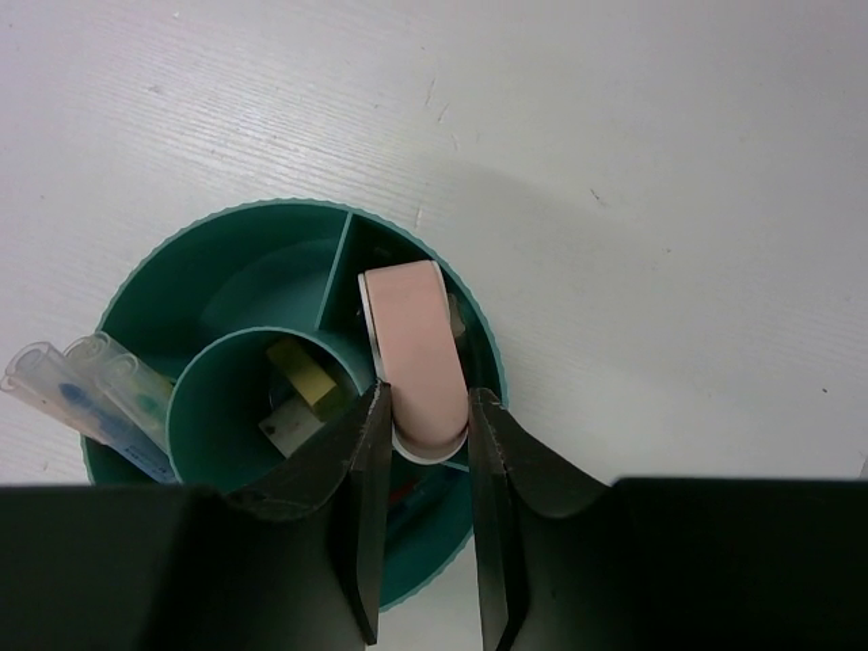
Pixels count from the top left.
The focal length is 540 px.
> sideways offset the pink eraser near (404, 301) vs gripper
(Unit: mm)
7 mm left
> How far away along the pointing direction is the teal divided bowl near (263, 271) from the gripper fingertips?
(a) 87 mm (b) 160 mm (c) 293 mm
a
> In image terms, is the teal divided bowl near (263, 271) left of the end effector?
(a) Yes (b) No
a
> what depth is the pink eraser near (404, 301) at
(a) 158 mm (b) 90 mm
a
